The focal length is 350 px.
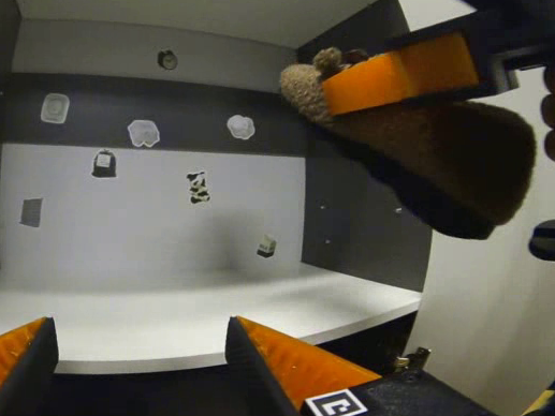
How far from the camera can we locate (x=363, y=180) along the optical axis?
1.543 feet

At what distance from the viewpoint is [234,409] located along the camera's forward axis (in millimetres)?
401

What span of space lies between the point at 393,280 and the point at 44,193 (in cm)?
47.7

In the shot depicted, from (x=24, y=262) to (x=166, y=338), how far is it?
0.282 meters

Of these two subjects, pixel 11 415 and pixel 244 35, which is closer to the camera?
pixel 11 415

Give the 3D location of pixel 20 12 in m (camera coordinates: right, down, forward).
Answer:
(-0.334, -0.320, 0.306)

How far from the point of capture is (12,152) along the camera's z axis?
342 mm

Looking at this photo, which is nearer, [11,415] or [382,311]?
[11,415]

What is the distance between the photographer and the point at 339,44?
1.569 ft

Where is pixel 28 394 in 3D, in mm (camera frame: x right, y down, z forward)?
(-78, 82, 83)

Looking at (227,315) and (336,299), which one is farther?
(336,299)

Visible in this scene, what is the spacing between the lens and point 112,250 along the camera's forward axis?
43.2 centimetres

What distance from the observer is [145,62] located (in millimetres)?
429

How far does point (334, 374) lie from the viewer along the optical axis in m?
0.113

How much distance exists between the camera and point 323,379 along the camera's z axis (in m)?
0.111

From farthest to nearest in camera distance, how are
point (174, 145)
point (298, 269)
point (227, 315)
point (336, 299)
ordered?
point (298, 269)
point (174, 145)
point (336, 299)
point (227, 315)

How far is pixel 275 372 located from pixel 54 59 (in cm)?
49.1

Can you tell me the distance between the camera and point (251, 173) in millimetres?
528

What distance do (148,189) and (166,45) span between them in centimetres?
25.2

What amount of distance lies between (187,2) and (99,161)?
0.286 metres

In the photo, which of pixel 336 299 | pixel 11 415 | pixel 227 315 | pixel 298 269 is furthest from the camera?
pixel 298 269

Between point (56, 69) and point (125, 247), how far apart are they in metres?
0.308

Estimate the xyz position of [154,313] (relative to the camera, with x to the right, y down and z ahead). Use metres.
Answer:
(-0.110, 0.118, 0.301)
